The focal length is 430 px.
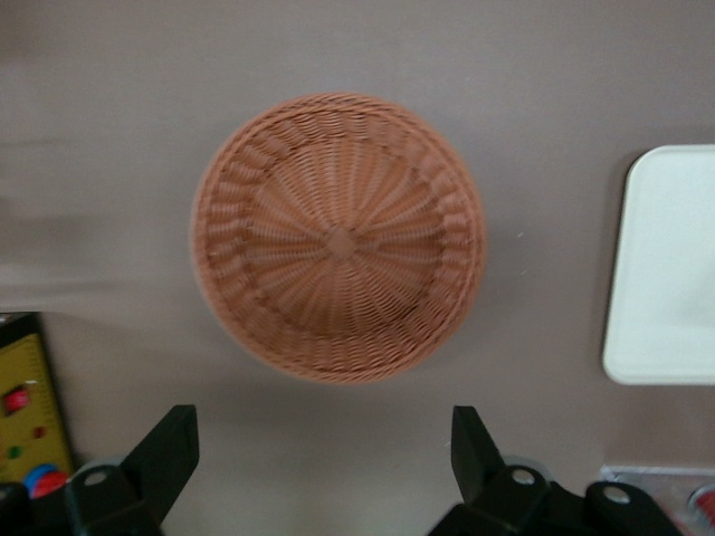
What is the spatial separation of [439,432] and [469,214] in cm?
28.7

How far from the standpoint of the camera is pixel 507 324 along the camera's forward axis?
501 millimetres

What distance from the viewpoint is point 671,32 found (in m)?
0.416

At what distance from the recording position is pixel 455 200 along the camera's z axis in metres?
0.424

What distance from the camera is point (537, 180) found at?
457 millimetres

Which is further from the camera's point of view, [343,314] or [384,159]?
[343,314]

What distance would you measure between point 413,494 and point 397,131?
0.455 m

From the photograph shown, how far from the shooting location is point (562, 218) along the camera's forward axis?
46.6 centimetres

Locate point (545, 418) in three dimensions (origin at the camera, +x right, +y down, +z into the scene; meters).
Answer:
(0.228, 0.178, 0.530)

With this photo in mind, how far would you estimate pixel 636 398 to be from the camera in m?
0.517

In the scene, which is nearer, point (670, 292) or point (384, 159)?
point (384, 159)

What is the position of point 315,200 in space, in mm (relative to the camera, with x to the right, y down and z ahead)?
(-48, -79, 465)

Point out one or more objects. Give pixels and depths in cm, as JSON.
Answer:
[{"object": "tray", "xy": [665, 269], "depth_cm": 47.2}, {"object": "basket", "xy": [337, 237], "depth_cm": 47.2}]

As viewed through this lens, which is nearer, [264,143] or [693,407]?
[264,143]

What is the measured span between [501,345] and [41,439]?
56.2 cm

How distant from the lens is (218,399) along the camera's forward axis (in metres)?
0.546

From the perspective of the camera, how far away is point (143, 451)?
0.384 feet

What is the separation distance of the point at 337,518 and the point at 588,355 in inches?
15.27
